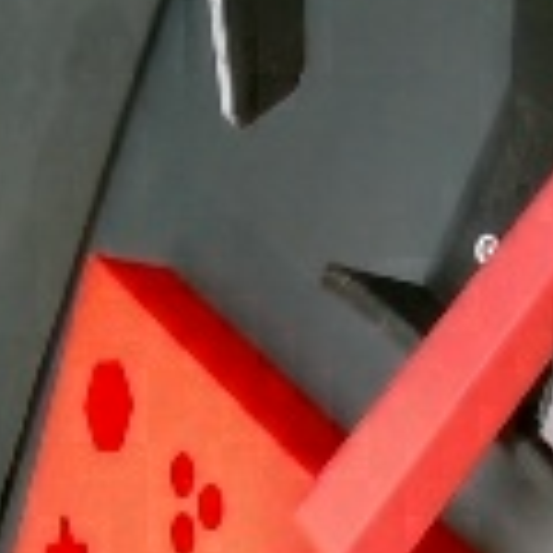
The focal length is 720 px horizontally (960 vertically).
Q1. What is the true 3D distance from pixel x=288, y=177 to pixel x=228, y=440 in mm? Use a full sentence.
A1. A string stretched from pixel x=288, y=177 to pixel x=228, y=440 would measure 107 mm.

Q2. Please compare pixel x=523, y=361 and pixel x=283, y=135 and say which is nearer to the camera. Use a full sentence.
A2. Pixel x=523, y=361 and pixel x=283, y=135 differ in depth, and the closer of them is pixel x=523, y=361.

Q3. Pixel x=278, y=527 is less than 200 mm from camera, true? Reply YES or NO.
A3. NO

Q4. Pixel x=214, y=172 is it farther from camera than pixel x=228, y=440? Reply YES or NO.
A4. YES

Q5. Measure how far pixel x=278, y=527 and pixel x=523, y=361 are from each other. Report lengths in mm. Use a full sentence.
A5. A straight line from pixel x=278, y=527 to pixel x=523, y=361 would be 122 mm long.

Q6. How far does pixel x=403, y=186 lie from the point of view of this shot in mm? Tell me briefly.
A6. From the lens, pixel x=403, y=186 is about 319 mm away.

